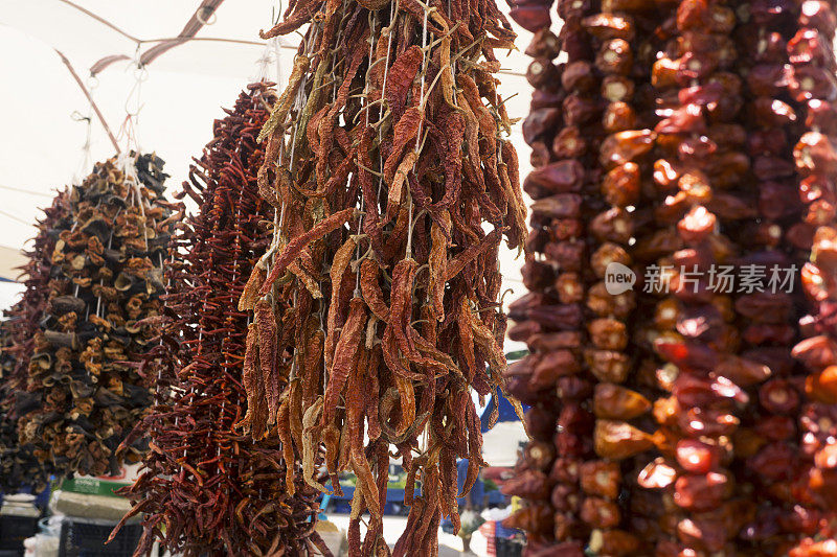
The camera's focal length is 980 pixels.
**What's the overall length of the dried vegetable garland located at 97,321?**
0.70m

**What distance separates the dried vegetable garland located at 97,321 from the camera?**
2.13m

